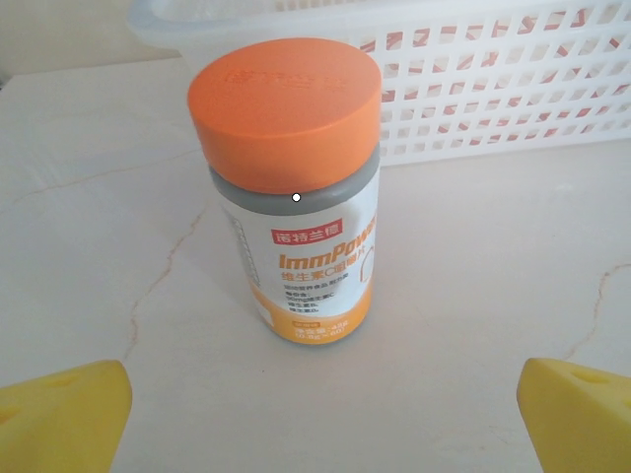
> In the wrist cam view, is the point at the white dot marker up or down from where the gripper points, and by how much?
Up by 3.8 cm.
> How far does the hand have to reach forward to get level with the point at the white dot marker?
2.4 cm.
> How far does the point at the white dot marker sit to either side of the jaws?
Left by 0.7 cm.
